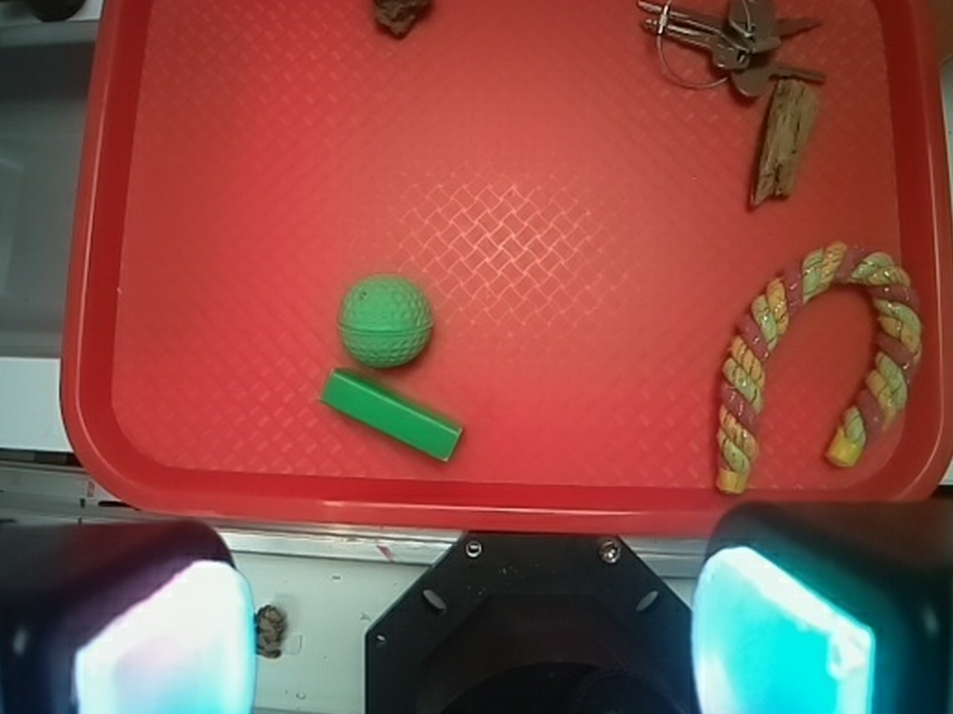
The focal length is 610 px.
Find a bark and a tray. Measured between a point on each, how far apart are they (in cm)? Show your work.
Bark: at (785, 143), depth: about 28.6 cm
Tray: at (504, 185), depth: about 30.0 cm
Difference in the image plane: about 13.6 cm
Depth difference = 30.0 - 28.6 = 1.4 cm
Total distance = sqrt(difference in the image plane^2 + depth difference^2) = sqrt(13.6^2 + 1.4^2) = 13.7 cm
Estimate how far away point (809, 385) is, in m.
0.28
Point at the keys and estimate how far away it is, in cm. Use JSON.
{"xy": [731, 36], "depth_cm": 29.7}
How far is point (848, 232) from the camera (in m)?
0.29
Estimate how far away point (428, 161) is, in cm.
30.2
